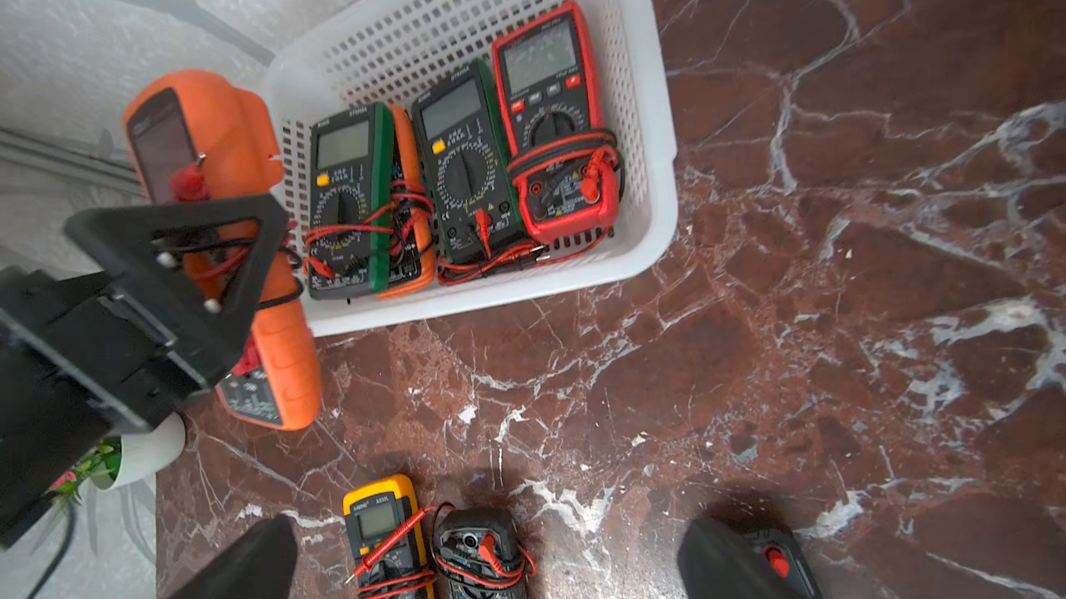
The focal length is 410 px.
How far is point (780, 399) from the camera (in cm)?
30.2
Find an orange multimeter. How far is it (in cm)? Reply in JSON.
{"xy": [193, 120], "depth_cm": 18.3}
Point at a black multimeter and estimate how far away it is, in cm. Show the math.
Pixel: (454, 110)
Endpoints: (448, 77), (485, 258)
Apparent size = √((485 − 448)² + (258 − 77)²) = 185 px
Physical size ≈ 17.6 cm
Depth = focal length × physical size ÷ apparent size = 410 × 17.6 ÷ 185 = 39.0 cm
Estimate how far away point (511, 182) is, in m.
0.35
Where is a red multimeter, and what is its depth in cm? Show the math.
Pixel: (544, 62)
Endpoints: (529, 23), (581, 231)
Apparent size = √((581 − 529)² + (231 − 23)²) = 214 px
Physical size ≈ 17.2 cm
Depth = focal length × physical size ÷ apparent size = 410 × 17.2 ÷ 214 = 33.0 cm
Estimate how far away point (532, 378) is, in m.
0.38
